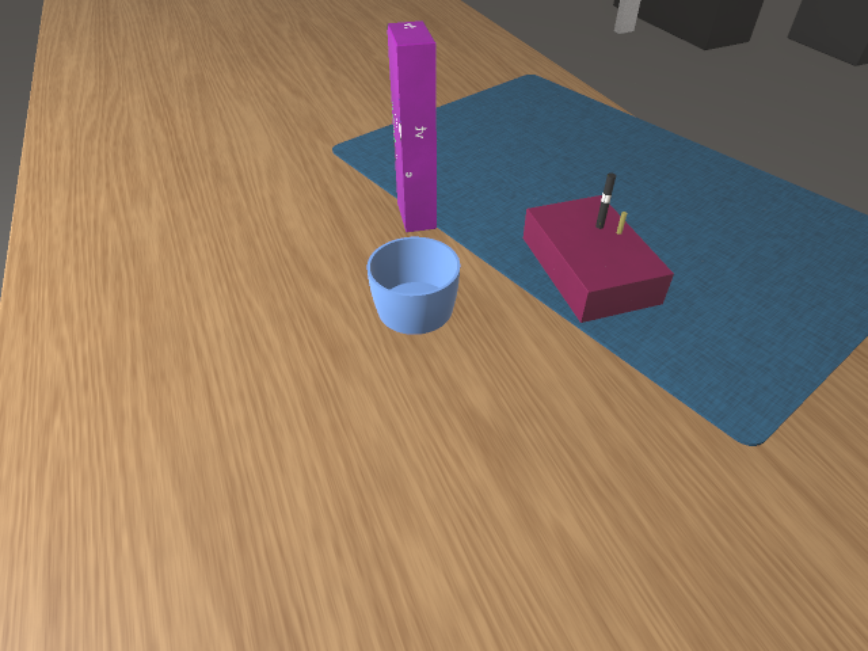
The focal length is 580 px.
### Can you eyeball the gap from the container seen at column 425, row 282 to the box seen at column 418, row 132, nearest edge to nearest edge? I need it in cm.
6.1 centimetres

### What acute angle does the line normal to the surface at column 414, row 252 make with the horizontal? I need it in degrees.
4°

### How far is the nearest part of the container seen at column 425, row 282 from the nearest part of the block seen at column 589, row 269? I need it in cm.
8.1 centimetres

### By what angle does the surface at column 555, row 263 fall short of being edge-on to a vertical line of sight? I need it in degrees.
0°

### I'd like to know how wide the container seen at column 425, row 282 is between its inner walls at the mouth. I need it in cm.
6.4 centimetres

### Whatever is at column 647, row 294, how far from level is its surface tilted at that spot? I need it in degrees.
90°

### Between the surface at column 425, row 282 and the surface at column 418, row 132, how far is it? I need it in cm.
11.9 centimetres

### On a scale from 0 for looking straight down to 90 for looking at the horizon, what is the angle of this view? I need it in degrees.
45°

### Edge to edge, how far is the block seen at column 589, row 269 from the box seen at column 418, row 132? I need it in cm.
7.8 centimetres

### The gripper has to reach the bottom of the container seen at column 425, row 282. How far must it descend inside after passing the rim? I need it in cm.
4.1 centimetres

